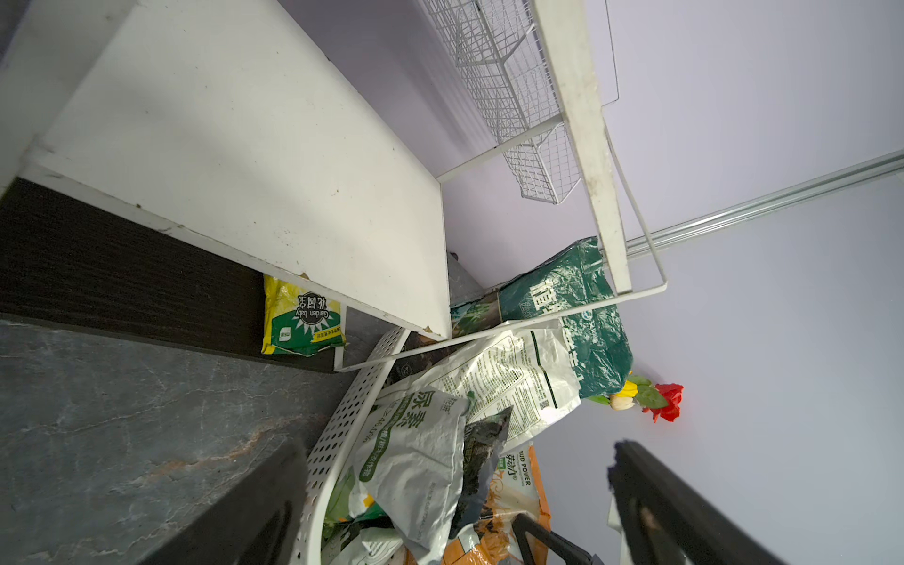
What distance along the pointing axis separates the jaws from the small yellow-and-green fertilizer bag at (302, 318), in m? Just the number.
0.230
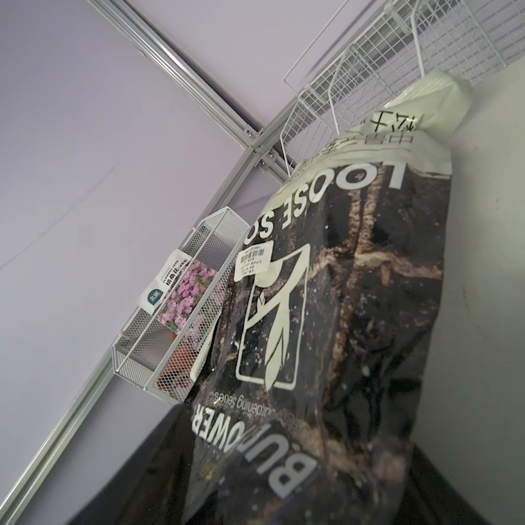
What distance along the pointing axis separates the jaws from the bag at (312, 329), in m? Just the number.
0.020
